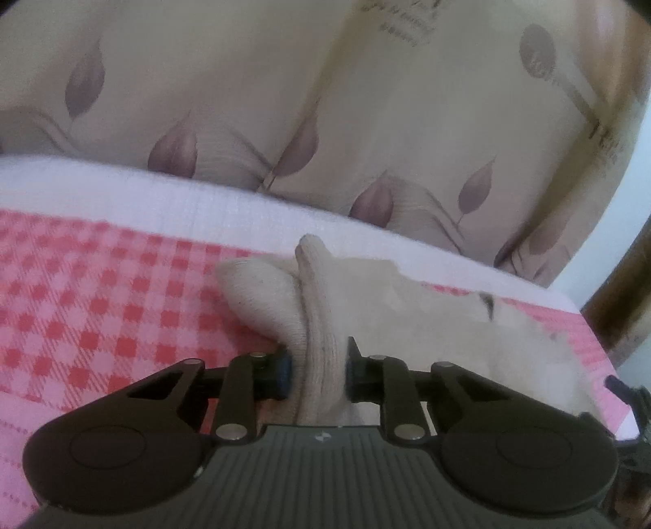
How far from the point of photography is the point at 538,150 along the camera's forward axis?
352mm

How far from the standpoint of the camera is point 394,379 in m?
0.087

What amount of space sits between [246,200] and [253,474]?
0.298 meters

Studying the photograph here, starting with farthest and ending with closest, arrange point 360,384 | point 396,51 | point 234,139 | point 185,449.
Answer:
point 234,139, point 396,51, point 360,384, point 185,449

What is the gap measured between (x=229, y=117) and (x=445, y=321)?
293 millimetres

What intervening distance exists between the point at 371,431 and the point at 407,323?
0.623 ft

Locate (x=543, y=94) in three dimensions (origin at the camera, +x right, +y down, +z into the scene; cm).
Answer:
(30.9, -24.4, 28.7)

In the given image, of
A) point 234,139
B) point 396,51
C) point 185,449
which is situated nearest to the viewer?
point 185,449

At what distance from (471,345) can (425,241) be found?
226 mm

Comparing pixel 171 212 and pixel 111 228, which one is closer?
pixel 111 228

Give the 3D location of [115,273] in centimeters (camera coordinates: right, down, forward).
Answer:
(-14.9, 0.3, 18.4)

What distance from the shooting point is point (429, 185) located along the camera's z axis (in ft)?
1.239

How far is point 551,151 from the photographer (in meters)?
0.354

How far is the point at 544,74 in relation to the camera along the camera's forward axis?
10.48 inches

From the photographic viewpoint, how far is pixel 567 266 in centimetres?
56.3

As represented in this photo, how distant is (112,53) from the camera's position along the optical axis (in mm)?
192

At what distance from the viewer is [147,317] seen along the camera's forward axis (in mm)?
173

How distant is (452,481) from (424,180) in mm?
379

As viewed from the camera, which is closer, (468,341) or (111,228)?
(111,228)

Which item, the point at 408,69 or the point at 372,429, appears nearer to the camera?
the point at 372,429

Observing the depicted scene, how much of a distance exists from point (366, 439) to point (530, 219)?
53.6 cm

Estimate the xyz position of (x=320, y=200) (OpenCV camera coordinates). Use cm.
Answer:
(-0.2, -8.1, 35.4)

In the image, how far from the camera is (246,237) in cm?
27.3
